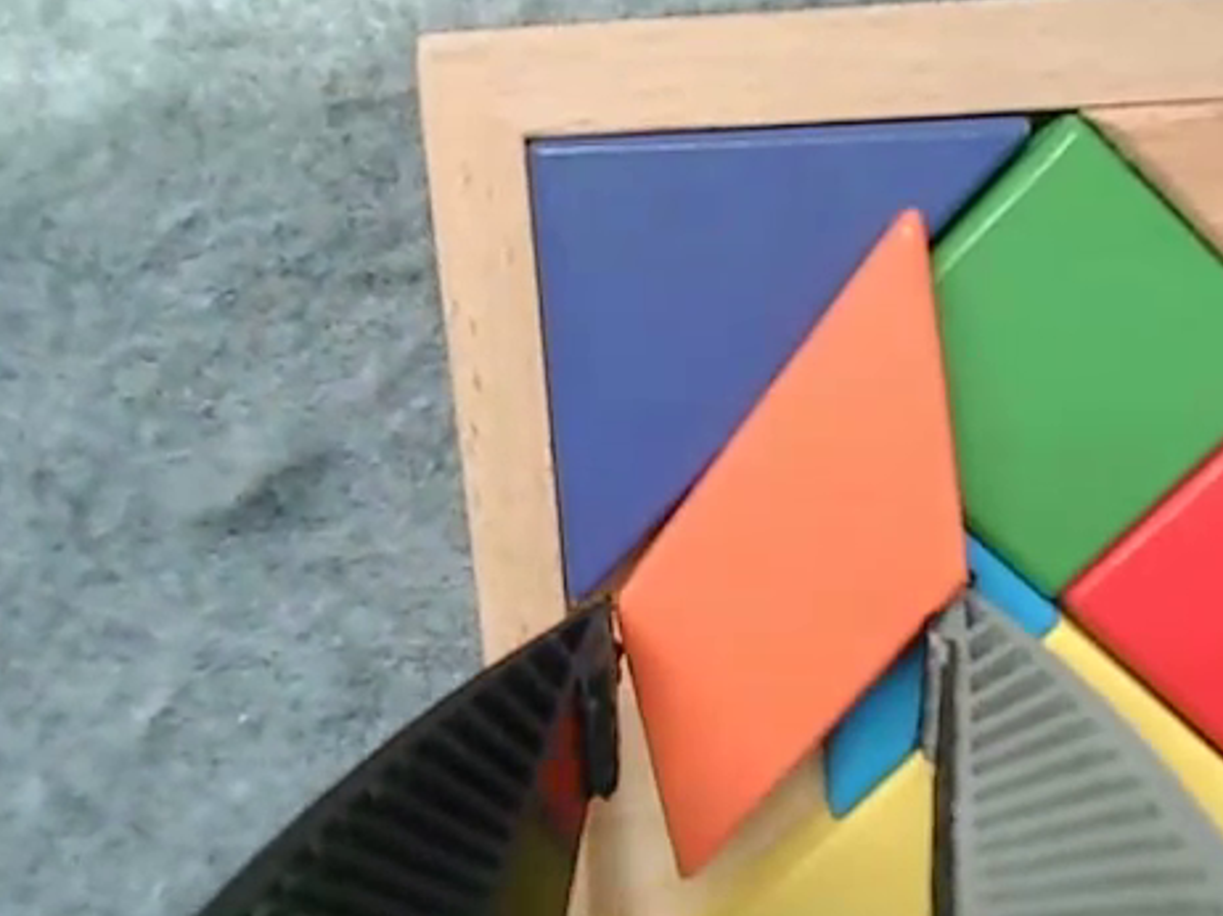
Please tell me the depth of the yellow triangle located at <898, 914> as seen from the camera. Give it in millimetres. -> About 136 millimetres.
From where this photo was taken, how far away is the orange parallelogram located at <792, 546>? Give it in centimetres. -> I'd estimate 11.8 centimetres.
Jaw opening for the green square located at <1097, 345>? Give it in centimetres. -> My estimate is 3.4 centimetres.
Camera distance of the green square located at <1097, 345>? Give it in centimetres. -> Somewhere near 11.5 centimetres.
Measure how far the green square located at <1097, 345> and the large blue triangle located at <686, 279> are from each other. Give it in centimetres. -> They're about 4.0 centimetres apart.
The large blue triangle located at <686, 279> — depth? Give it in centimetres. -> Looks like 11.5 centimetres.
